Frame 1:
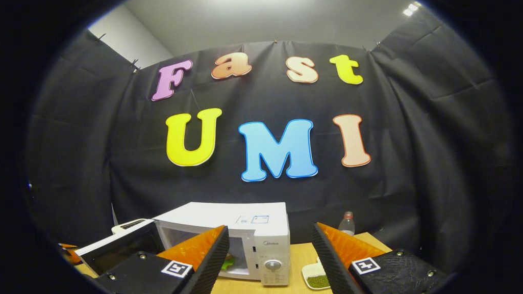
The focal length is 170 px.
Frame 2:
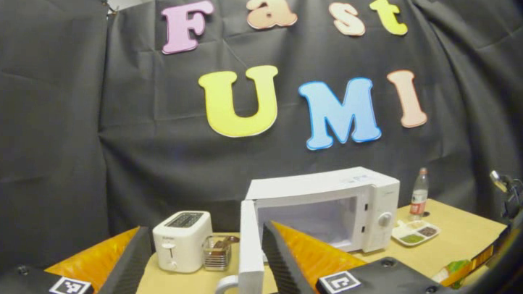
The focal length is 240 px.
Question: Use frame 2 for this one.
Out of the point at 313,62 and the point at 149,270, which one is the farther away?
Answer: The point at 313,62 is the farther one.

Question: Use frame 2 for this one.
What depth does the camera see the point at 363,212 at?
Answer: Somewhere near 0.592m.

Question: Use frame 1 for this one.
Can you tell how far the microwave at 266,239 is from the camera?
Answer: Maybe 0.313m.

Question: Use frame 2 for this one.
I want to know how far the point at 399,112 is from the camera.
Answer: Approximately 1.017m.

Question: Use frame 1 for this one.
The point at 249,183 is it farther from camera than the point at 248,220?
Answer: Yes

